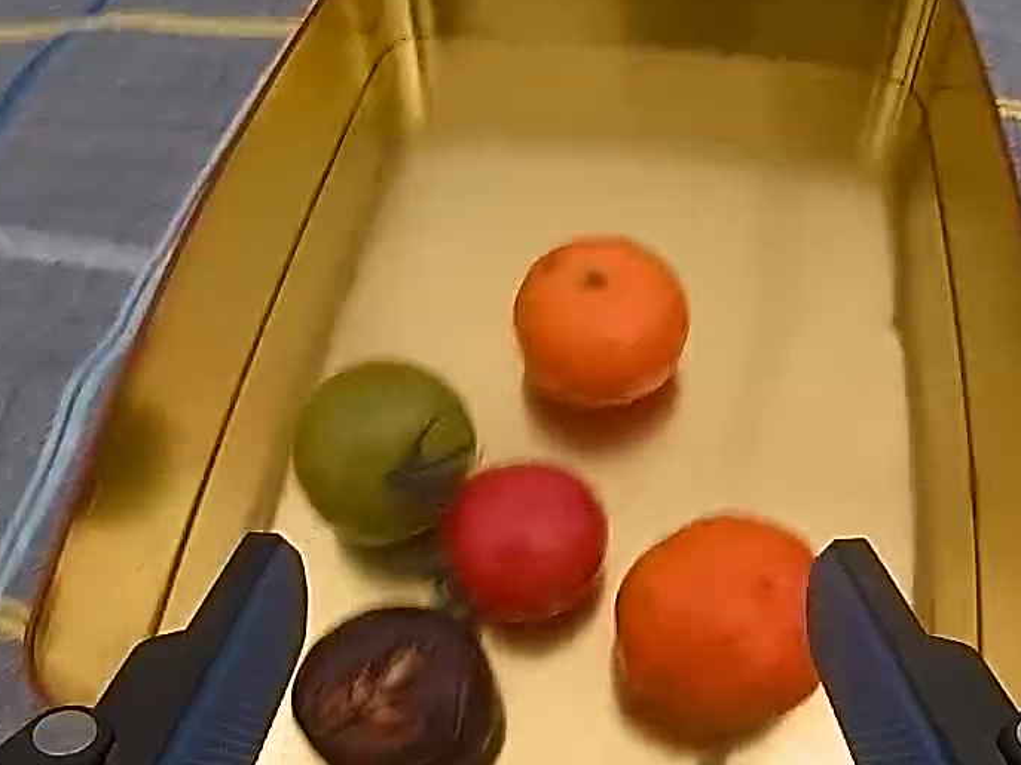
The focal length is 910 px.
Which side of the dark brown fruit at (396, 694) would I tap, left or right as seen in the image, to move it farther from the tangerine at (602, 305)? right
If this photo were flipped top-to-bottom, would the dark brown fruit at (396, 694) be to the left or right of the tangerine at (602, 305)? left
